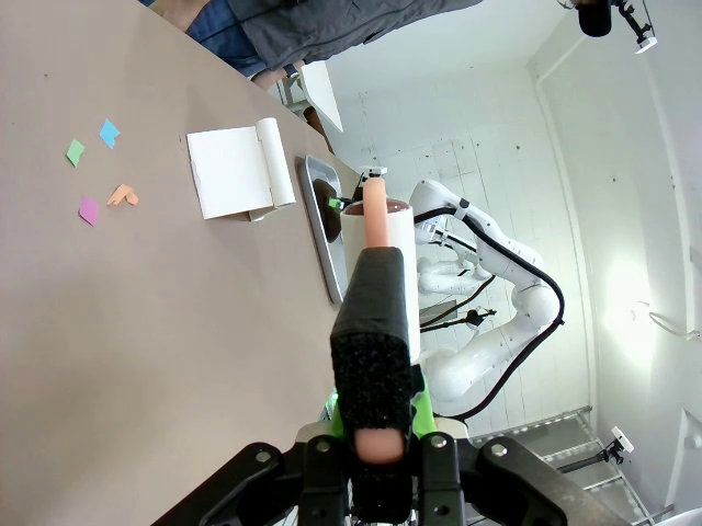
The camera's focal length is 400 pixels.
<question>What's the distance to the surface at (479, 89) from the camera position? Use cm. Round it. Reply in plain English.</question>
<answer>That's 361 cm.</answer>
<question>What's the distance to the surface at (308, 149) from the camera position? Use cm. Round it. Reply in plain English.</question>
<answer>That's 99 cm.</answer>
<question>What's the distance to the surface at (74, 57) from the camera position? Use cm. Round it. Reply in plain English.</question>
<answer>That's 24 cm.</answer>
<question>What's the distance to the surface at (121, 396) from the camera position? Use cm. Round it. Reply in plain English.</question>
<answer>That's 24 cm.</answer>
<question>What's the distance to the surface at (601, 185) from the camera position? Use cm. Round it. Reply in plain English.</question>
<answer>That's 278 cm.</answer>
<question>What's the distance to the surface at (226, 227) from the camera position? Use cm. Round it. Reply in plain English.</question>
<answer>That's 47 cm.</answer>
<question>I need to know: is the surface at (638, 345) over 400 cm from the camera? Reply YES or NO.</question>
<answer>NO</answer>
